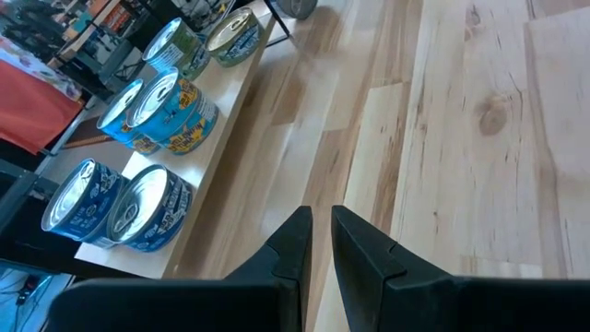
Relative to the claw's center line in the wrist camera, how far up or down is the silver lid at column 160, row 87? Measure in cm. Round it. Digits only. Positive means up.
+3
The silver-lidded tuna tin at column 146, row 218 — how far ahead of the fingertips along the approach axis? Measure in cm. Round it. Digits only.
14
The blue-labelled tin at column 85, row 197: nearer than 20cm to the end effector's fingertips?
No
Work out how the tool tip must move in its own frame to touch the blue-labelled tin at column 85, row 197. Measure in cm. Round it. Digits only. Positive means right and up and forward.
(-23, -8, +18)
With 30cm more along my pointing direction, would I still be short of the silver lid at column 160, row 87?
No
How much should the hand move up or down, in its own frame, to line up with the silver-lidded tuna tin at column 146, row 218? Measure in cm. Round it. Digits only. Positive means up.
-8
